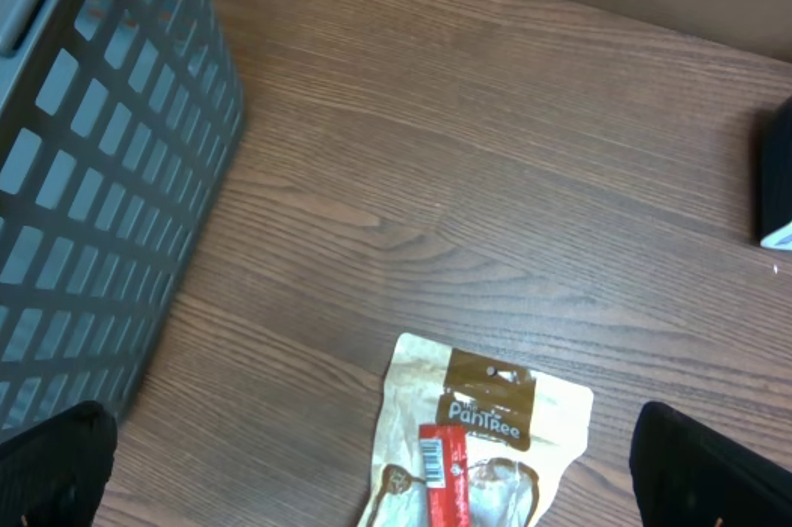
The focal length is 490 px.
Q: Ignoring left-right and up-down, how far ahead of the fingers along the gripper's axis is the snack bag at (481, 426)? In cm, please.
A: Along the tool axis, the snack bag at (481, 426) sits beyond the tool tip by 19.6 cm.
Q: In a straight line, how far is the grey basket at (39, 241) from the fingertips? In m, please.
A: The separation between the fingertips and the grey basket at (39, 241) measures 0.192 m.
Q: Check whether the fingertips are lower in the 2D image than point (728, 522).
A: No.
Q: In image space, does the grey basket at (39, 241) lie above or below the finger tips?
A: The grey basket at (39, 241) appears above the finger tips in the picture.
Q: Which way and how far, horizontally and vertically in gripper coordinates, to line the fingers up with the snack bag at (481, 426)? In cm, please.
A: The alignment correction needed for the snack bag at (481, 426) in the tool frame is 8.5 cm right and 19.6 cm down.
